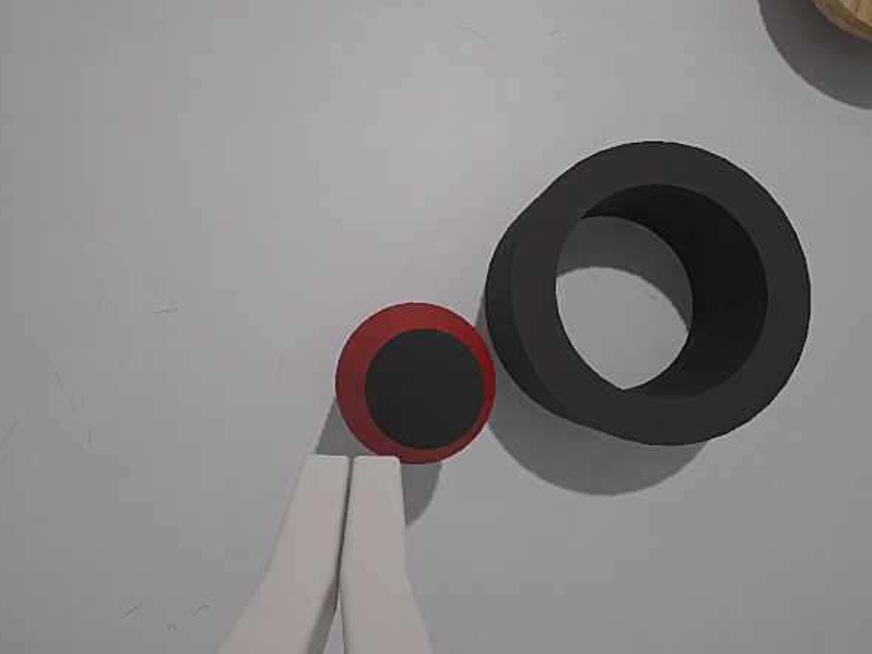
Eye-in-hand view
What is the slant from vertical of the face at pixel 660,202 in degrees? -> About 0 degrees
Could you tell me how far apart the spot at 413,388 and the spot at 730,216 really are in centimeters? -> About 14.2 centimetres
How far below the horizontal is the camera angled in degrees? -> About 83 degrees
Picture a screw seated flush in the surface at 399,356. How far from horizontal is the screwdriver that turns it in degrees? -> About 90 degrees
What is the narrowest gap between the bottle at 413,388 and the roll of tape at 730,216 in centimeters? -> About 1.5 centimetres
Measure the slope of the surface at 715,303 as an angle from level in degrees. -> About 90 degrees
